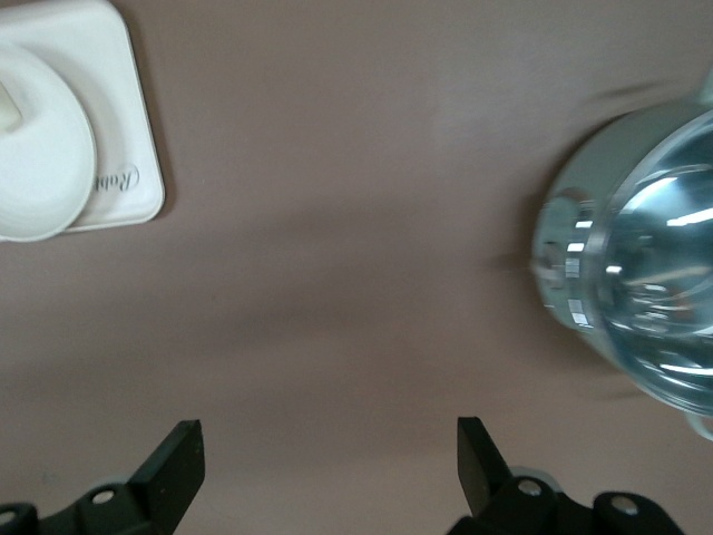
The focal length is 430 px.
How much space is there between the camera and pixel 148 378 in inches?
20.59

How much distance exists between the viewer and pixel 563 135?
0.408 metres

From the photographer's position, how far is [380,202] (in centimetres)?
44.2

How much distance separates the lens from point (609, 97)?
396 millimetres

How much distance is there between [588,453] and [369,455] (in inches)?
10.00

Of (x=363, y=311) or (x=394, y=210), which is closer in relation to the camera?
(x=394, y=210)

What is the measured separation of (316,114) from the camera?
42.6 centimetres

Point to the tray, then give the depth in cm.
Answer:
(123,167), 45.5 cm

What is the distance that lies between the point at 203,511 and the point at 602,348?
529 millimetres

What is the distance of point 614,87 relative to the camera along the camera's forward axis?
0.393 m

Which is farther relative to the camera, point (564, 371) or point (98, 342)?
point (98, 342)

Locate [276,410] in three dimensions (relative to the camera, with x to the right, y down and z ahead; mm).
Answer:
(-99, 170, 518)

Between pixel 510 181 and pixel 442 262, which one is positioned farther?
pixel 442 262

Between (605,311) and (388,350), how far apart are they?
0.740 ft

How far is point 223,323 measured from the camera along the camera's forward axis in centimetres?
49.5

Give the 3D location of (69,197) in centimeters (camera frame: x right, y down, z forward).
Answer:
(-31.8, -7.8, 46.9)

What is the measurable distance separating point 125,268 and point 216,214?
0.130 meters

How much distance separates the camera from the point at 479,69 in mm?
401
